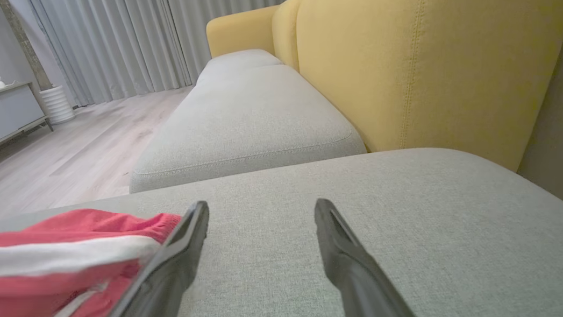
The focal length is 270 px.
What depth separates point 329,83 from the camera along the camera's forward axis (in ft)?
3.095

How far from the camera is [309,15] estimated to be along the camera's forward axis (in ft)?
3.759

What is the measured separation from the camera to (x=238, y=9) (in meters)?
3.284

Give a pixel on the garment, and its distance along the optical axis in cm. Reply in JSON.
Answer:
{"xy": [20, 278], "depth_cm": 15.5}

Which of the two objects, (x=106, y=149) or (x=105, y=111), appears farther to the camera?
(x=105, y=111)

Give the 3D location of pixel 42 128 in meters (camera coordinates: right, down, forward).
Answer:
(-2.591, -0.342, 2.650)

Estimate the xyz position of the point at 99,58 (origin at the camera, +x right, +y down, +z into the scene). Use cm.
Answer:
(-229.7, -126.6, 326.5)

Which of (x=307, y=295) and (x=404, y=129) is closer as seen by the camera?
(x=307, y=295)

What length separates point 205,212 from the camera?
10.0 cm

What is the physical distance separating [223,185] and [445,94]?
16.98 inches

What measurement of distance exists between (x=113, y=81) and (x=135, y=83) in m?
0.286

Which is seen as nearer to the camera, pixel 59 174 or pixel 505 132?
pixel 505 132

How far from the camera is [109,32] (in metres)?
3.178

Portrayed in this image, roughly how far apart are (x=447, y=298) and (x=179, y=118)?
2.570 ft

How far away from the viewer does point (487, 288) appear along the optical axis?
0.665 feet

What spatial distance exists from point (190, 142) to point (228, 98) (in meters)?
0.320

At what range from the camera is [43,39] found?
3003 mm

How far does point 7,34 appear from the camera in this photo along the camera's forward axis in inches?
97.64
